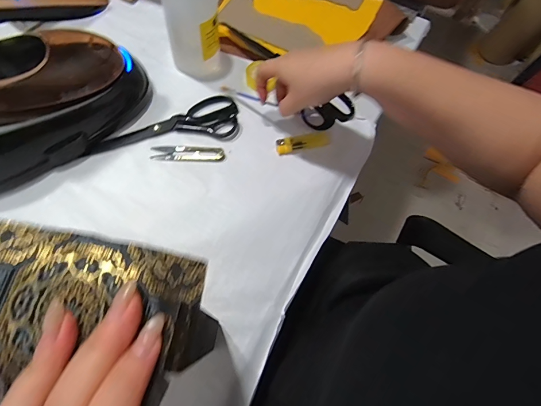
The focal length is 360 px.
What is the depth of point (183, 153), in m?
0.506
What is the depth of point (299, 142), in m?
0.512
